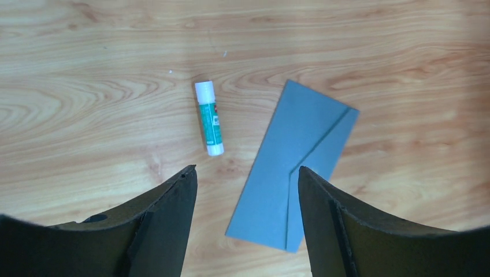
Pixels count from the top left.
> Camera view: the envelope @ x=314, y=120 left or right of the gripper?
Right
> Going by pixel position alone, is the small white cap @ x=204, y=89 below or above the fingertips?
Above
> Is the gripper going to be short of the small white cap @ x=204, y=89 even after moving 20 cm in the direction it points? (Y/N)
N
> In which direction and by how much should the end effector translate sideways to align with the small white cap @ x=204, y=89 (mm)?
Left by 48 mm
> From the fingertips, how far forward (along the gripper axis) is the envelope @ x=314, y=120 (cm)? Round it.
14 cm
